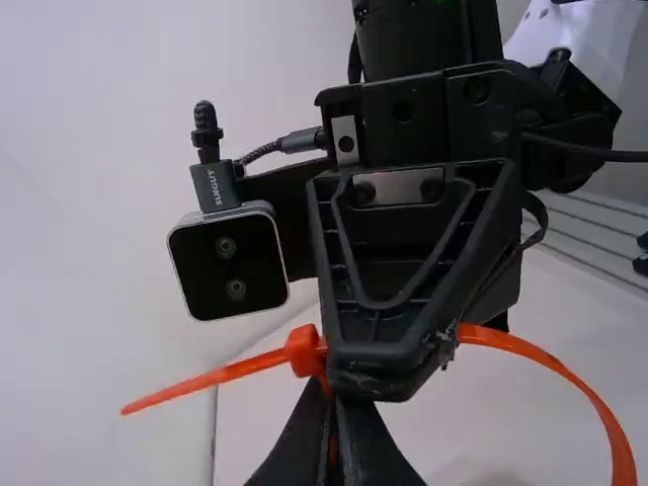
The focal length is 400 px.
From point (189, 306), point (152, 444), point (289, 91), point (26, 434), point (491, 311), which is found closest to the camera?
point (491, 311)

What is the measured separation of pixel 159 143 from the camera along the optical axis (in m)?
0.75

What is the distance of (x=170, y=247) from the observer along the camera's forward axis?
0.487 ft

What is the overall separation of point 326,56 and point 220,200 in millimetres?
719

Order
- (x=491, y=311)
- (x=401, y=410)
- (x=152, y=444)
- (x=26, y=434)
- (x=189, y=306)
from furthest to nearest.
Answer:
1. (x=152, y=444)
2. (x=401, y=410)
3. (x=26, y=434)
4. (x=189, y=306)
5. (x=491, y=311)

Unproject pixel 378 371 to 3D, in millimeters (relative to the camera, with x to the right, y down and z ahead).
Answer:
(8, 21, 68)

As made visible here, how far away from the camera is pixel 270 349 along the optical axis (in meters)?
0.89

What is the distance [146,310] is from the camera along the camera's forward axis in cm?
82.8

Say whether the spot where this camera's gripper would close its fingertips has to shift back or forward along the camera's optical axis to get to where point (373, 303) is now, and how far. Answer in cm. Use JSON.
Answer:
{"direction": "back", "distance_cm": 1.8}

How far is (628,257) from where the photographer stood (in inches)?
20.76

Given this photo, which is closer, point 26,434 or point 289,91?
point 26,434

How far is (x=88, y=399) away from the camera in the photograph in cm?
54.5

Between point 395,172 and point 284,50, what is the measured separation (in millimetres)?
736

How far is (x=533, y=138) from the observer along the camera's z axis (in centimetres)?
19.6

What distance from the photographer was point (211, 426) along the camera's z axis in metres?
0.77

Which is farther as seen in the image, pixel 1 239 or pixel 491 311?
pixel 1 239

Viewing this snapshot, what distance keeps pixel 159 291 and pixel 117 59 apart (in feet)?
1.49

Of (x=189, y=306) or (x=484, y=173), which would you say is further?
(x=189, y=306)

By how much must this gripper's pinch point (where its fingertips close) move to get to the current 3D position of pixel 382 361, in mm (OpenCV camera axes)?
(8, -15, -28)

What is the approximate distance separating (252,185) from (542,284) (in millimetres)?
585

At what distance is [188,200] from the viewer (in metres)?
0.80

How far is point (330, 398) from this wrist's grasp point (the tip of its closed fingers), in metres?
0.02

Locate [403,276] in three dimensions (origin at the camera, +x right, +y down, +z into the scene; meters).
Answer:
(0.022, 0.009, 0.121)

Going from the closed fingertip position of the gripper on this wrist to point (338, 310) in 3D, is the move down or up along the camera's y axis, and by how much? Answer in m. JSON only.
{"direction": "up", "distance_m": 0.022}

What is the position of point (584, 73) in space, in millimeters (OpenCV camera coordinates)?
(145, -100, 225)

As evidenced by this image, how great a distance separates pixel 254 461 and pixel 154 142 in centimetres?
59.9

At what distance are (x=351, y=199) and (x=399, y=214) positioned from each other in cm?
1.5
